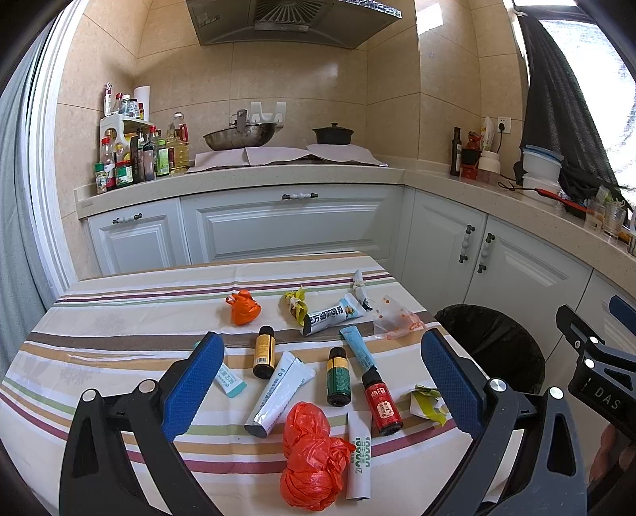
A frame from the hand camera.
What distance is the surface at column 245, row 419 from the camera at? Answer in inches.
7.6

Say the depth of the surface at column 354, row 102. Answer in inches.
46.3

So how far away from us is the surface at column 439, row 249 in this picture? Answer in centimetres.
75.9

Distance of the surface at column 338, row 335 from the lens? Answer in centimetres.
31.2

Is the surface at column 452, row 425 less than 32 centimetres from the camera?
yes

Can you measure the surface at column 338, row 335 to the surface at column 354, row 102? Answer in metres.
1.368

